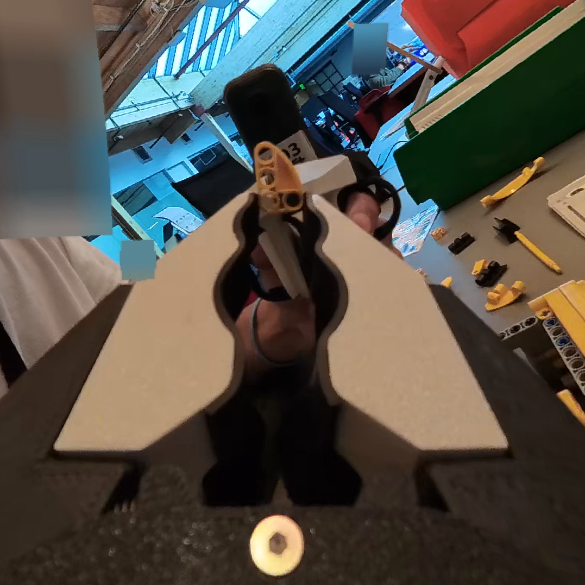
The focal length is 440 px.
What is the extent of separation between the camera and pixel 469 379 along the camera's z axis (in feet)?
0.251

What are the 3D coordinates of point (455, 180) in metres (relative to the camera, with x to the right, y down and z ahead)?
(0.195, -0.140, 0.516)

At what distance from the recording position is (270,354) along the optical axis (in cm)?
38.8

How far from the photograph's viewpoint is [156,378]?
7.6 cm

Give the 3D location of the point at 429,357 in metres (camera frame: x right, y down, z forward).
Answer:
(0.024, 0.011, 0.080)

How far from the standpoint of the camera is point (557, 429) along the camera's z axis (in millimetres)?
69

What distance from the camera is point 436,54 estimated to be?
977 mm

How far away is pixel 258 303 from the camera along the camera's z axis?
373 mm

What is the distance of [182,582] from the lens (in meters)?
0.051

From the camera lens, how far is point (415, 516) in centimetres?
5.6

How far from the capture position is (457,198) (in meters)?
0.531
